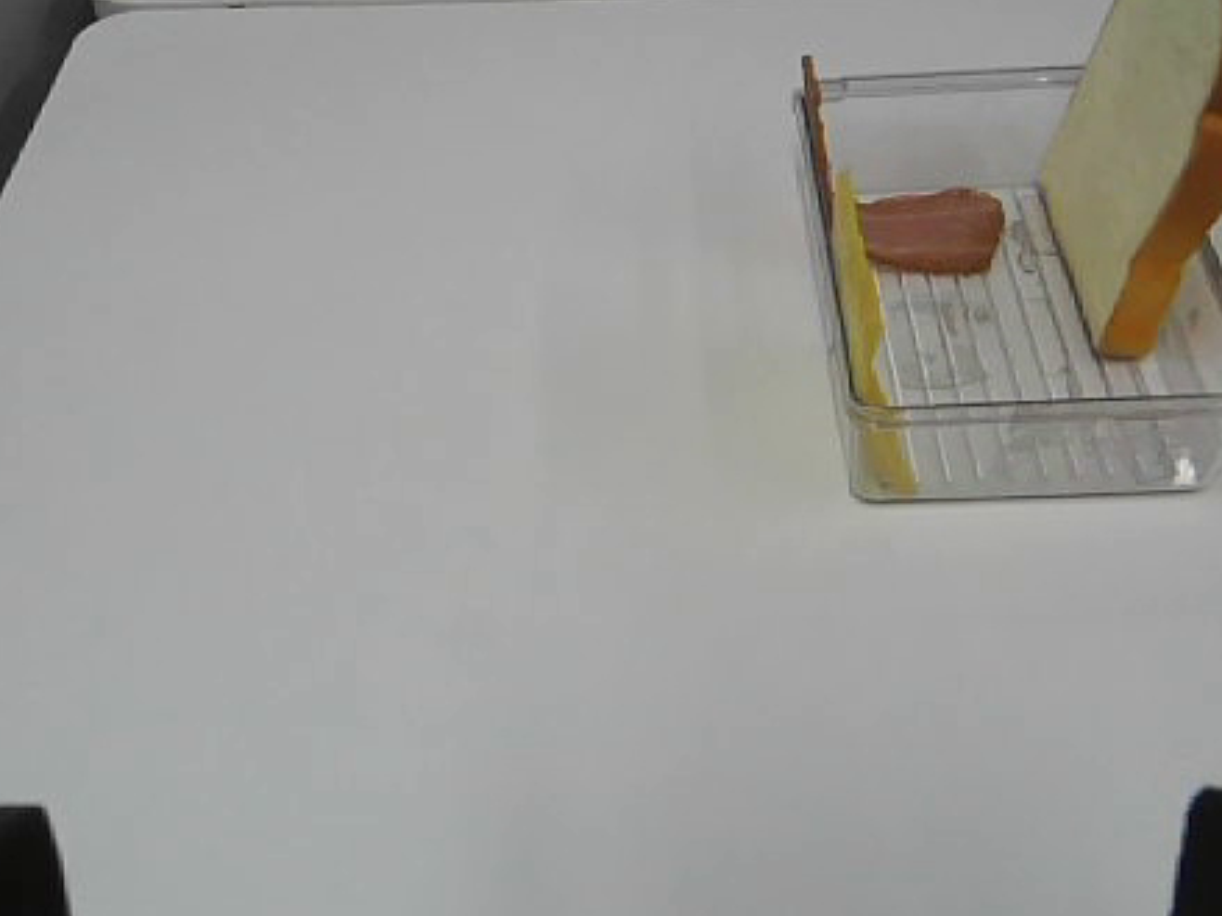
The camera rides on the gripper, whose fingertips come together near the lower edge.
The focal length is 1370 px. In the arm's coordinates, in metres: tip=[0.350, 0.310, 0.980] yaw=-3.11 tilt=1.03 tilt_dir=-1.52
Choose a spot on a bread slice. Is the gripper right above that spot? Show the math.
Bread slice: pixel (1145, 160)
Spot straight below the gripper: below the image
Error right in the image ≈ 0.180 m
Error up in the image ≈ 0.346 m
Image right, in the arm's axes = (cos(yaw), sin(yaw)) = (cos(-3.11), sin(-3.11)) = (-1.000, -0.032)
Image up, in the arm's axes = (-sin(yaw), cos(yaw)) = (0.032, -1.000)
Move = error right · image right + error up · image up = 0.180 · (-1.000, -0.032) + 0.346 · (0.032, -1.000) = (-0.169, -0.352) m
Goal = tip + move = (0.350, 0.310) + (-0.169, -0.352) = (0.181, -0.042) m
Distance to move = √((-0.169)² + (-0.352)²) = 0.390 m
Lined up (within 0.02 m)? 0.390 ≥ 0.02, so no
